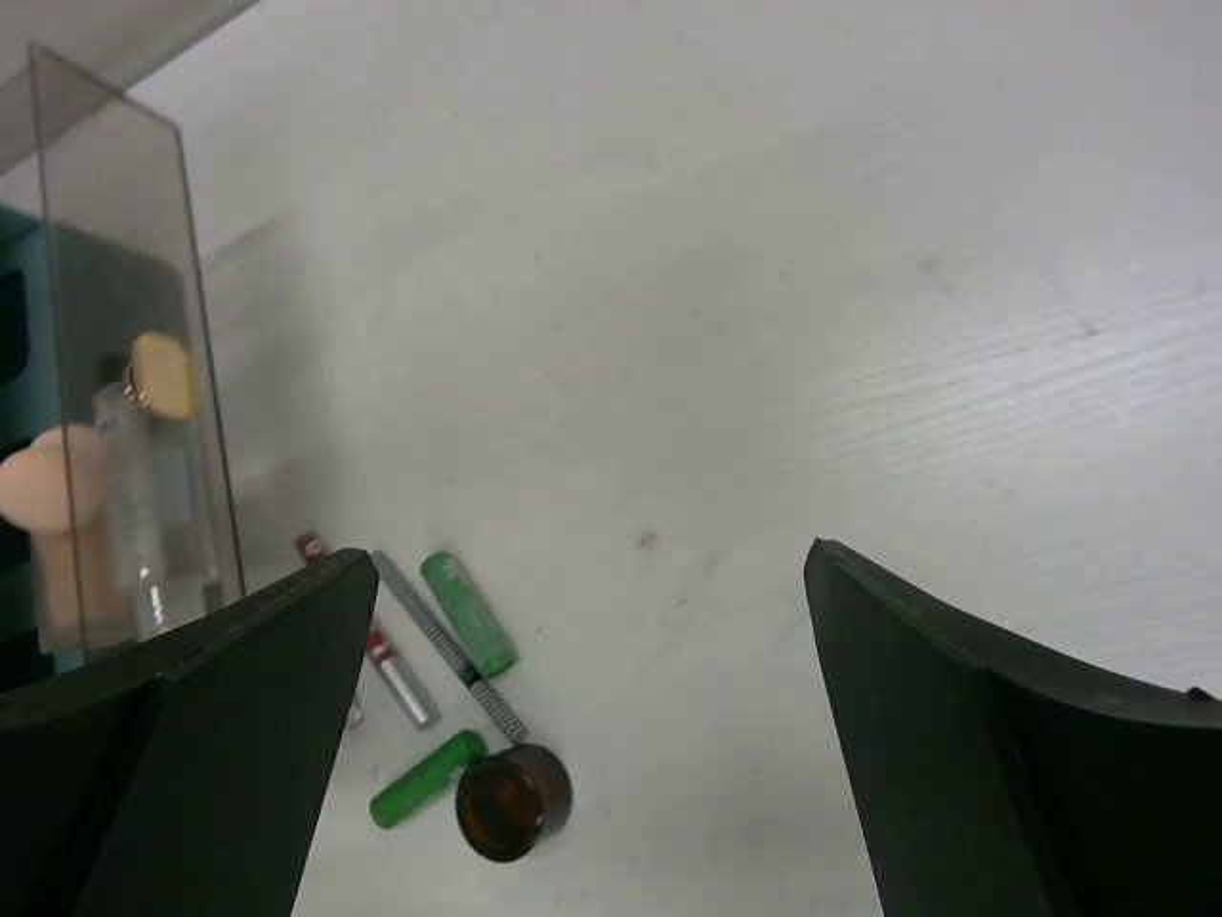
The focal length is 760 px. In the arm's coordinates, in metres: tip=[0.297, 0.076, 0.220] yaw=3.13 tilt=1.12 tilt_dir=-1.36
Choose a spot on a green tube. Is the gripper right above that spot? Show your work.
Green tube: pixel (426, 782)
Going straight down, the gripper lands at: (796, 588)
Offset right in the image ≈ -0.181 m
Offset up in the image ≈ -0.090 m
Image right, in the arm's axes = (cos(yaw), sin(yaw)) = (cos(3.13), sin(3.13)) = (-1.000, 0.012)
Image up, in the arm's axes = (-sin(yaw), cos(yaw)) = (-0.012, -1.000)
Move = offset right × image right + offset up × image up = -0.181 × (-1.000, 0.012) + (-0.090) × (-0.012, -1.000) = (0.182, 0.088) m
Target = tip + move = (0.297, 0.076) + (0.182, 0.088) = (0.479, 0.164) m
Length of the move = √(0.182² + 0.088²) = 0.202 m
Lined up (within 0.02 m)? 0.202 ≥ 0.02, so no
